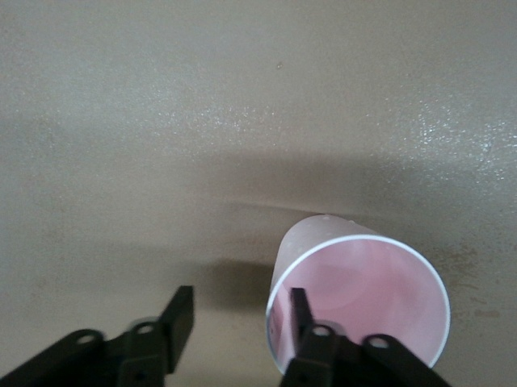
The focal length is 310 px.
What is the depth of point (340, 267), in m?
0.20
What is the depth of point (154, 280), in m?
0.21
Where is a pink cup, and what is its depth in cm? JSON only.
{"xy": [368, 284], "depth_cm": 18.9}
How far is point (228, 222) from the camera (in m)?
0.20
